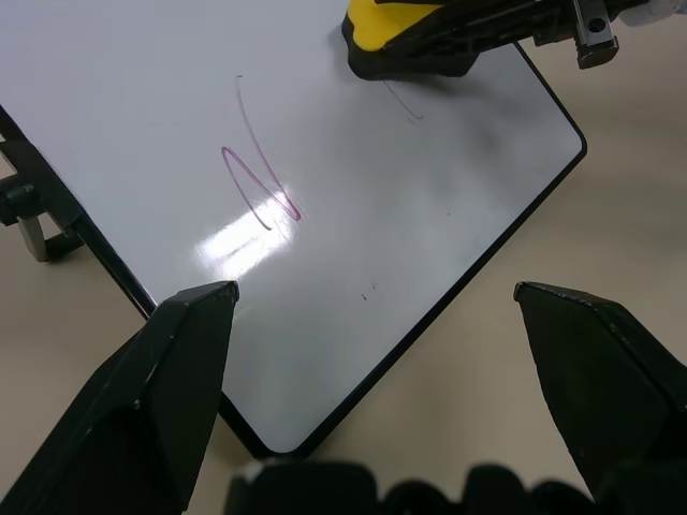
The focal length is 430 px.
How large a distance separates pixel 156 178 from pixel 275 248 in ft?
0.162

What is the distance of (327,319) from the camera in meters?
0.165

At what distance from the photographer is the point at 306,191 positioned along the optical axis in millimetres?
176

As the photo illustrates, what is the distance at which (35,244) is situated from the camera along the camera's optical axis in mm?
190

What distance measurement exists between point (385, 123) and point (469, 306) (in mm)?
96

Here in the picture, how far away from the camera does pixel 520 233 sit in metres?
0.240

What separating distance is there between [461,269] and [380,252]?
0.144 feet

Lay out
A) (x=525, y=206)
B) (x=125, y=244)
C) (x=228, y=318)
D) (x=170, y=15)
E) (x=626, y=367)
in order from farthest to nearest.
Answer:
(x=525, y=206), (x=170, y=15), (x=125, y=244), (x=228, y=318), (x=626, y=367)

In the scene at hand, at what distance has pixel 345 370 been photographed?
6.38 inches

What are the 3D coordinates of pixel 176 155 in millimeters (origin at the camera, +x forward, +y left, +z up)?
(156, 62, 39)

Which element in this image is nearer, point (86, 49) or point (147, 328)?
point (147, 328)

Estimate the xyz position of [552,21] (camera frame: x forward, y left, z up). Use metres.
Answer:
(0.176, -0.088, 0.101)

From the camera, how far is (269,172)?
171mm

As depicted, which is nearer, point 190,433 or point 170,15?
point 190,433

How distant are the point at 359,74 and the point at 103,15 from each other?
10.9 cm

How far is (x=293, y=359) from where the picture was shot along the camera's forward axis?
155mm

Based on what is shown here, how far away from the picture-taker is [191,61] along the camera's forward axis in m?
0.169

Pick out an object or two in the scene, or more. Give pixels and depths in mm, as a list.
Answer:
- faint leftover stroke (405, 105): 215 mm
